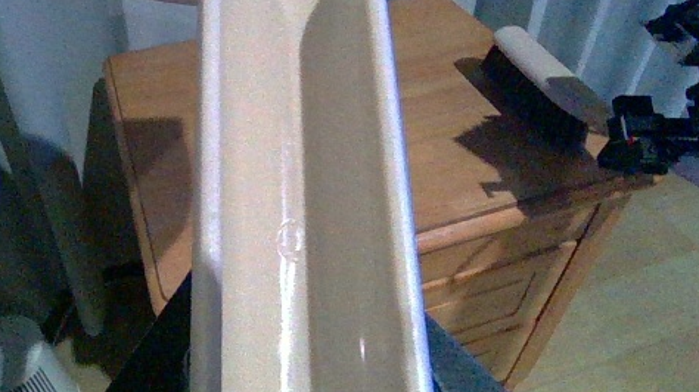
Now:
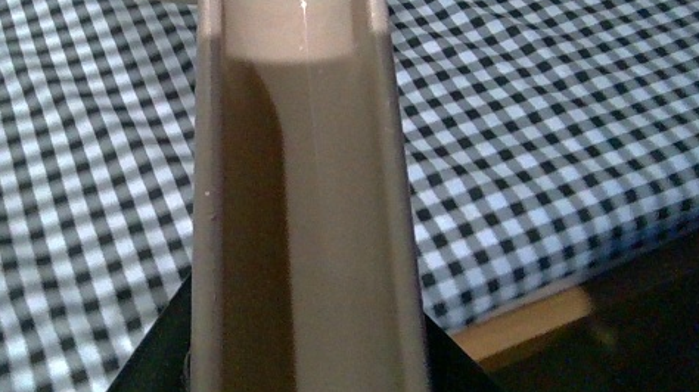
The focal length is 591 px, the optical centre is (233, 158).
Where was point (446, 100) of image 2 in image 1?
hidden
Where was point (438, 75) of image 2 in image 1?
hidden
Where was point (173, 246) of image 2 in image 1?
hidden
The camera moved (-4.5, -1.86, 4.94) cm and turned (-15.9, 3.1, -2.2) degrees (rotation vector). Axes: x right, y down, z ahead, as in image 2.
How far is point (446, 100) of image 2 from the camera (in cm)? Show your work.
Same point in image 1: hidden, so can't triangulate
Depth by eye: about 46.1 cm
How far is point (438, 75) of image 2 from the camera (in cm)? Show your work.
Same point in image 1: hidden, so can't triangulate
Depth by eye: about 47.4 cm
